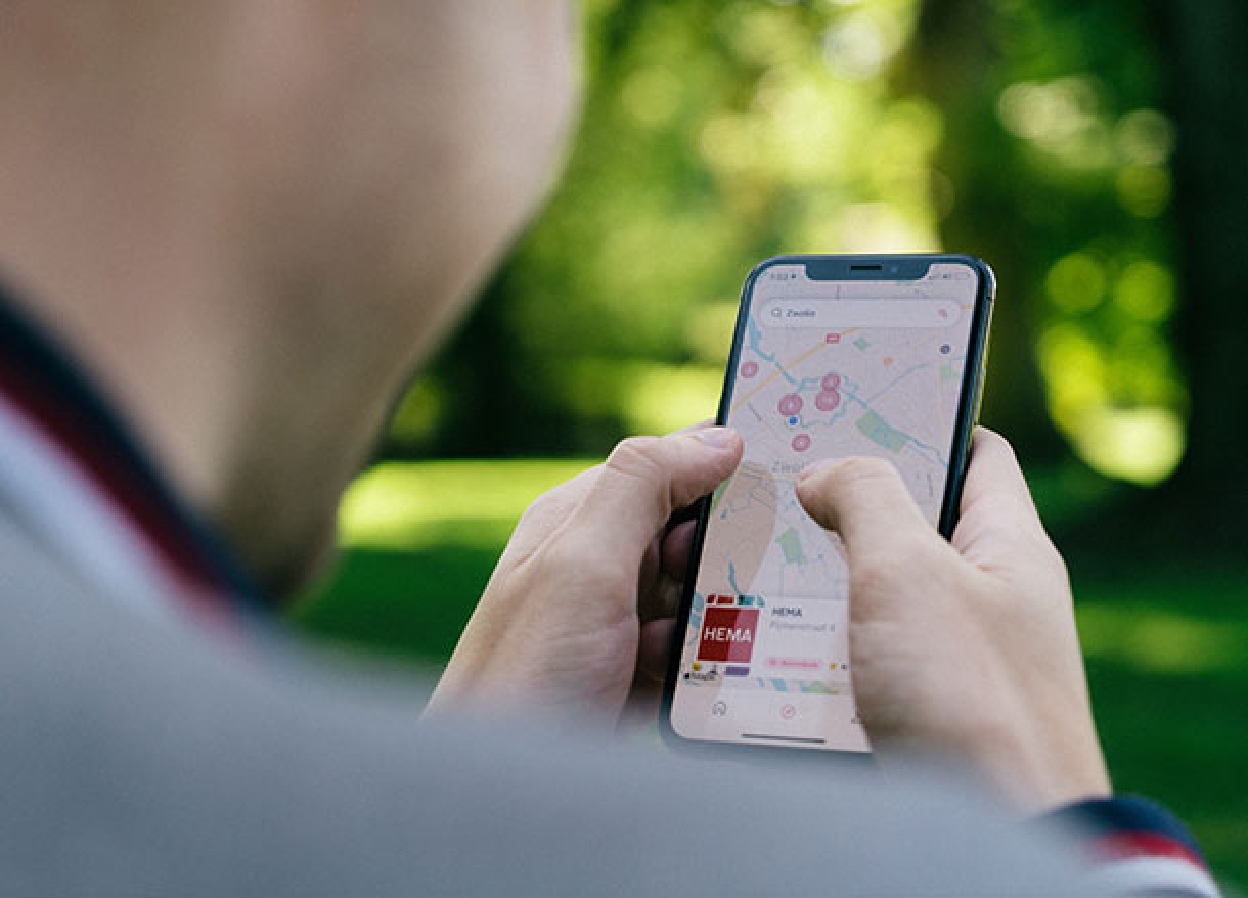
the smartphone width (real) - 3 inches
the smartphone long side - 6 inches
